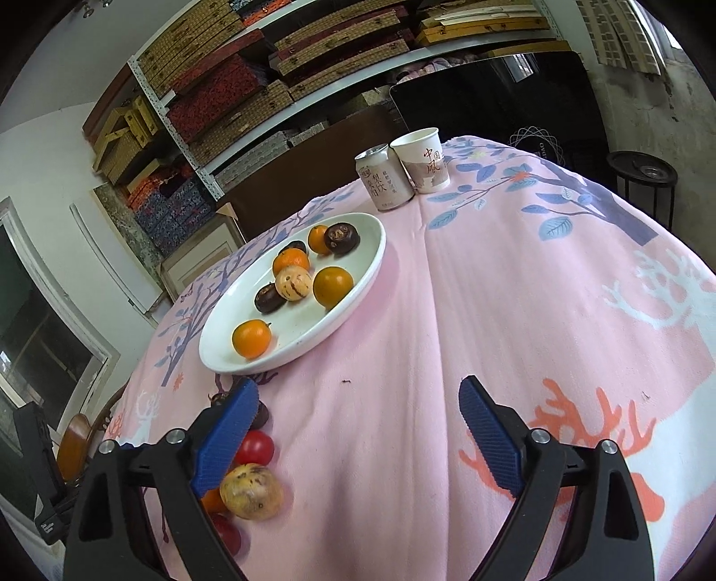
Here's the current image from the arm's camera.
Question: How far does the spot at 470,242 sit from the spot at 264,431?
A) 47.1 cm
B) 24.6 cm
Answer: B

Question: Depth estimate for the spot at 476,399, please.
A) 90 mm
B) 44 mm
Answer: A

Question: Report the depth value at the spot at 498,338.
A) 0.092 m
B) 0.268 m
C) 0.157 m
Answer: C

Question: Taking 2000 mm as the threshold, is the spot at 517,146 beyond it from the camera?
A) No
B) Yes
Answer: A

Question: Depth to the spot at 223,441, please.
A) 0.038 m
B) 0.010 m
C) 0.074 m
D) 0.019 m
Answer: C

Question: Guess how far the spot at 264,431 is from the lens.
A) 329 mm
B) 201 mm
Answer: B

